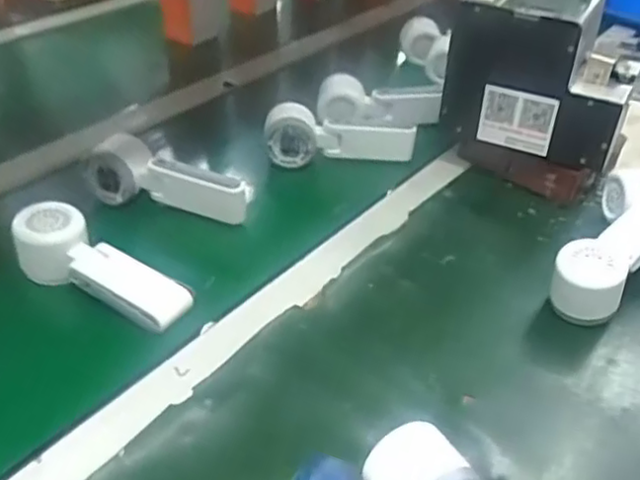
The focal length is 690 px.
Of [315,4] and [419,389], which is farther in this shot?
[315,4]

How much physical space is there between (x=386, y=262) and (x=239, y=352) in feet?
0.574

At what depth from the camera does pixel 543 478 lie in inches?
17.50

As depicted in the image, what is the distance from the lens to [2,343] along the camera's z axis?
1.967 feet

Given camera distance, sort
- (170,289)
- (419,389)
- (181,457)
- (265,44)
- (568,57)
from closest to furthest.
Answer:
1. (181,457)
2. (419,389)
3. (170,289)
4. (568,57)
5. (265,44)

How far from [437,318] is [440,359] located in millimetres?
52

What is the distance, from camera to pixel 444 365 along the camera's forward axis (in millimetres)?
529

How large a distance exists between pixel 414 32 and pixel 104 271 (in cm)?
61.1

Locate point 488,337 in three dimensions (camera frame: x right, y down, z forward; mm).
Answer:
(142, 82, 571)

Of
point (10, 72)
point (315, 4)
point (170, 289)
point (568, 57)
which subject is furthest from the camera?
point (315, 4)

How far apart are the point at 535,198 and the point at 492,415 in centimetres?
30.7

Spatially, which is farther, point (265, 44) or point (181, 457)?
point (265, 44)

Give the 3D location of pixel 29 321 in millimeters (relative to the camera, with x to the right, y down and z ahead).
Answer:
(-252, 72, 604)

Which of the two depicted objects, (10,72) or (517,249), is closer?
(517,249)

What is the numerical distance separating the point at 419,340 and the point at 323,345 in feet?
0.265

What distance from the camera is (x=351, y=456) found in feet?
1.494

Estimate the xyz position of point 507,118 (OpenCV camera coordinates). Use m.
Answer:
(0.189, -0.121, 0.702)

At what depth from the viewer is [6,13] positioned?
3.671ft

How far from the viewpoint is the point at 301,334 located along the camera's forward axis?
0.536m

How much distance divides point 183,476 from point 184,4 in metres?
0.783

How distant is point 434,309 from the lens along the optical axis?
58.8 cm

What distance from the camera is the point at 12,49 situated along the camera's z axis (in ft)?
3.434

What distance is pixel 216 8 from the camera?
107.3cm
